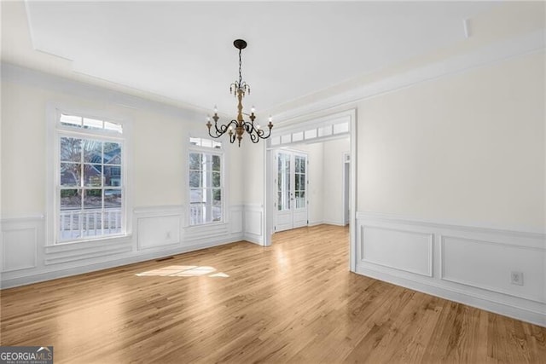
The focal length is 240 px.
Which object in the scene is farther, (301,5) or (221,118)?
(221,118)

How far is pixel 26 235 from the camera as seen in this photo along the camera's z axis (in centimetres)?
325

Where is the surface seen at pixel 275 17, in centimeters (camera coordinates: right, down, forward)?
(3, -146, 215)

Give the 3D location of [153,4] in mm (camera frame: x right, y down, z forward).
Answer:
(-995, -1474, 2016)

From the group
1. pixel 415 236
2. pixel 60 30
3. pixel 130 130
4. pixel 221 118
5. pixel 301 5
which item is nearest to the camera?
pixel 301 5

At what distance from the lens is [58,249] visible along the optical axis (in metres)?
3.45

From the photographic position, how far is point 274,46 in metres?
2.60

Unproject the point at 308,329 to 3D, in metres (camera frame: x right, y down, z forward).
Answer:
(0.33, 1.37, 2.25)

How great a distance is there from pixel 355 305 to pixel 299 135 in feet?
10.1

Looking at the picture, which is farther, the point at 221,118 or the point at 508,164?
the point at 221,118

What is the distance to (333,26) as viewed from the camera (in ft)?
7.49

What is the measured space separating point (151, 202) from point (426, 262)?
4.37 meters

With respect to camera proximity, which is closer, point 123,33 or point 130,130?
point 123,33

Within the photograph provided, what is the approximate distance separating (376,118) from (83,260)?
192 inches

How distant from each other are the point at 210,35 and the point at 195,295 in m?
2.91

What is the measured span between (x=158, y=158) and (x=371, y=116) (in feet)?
12.2

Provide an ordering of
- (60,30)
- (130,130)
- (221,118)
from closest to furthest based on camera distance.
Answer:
(60,30), (130,130), (221,118)

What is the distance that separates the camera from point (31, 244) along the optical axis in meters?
3.28

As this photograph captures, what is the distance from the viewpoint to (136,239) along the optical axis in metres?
4.19

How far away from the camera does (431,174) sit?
3020 millimetres

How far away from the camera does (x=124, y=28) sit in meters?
2.34

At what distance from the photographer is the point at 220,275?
11.8 ft

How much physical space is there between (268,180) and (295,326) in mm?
3417
